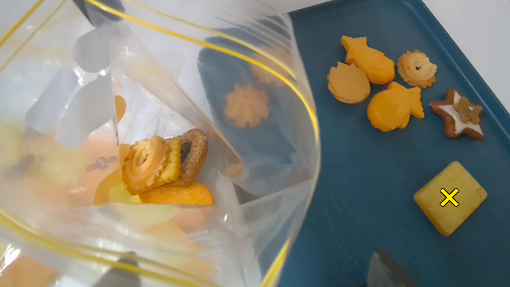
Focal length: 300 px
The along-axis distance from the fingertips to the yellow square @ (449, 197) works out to 12.9 centimetres.
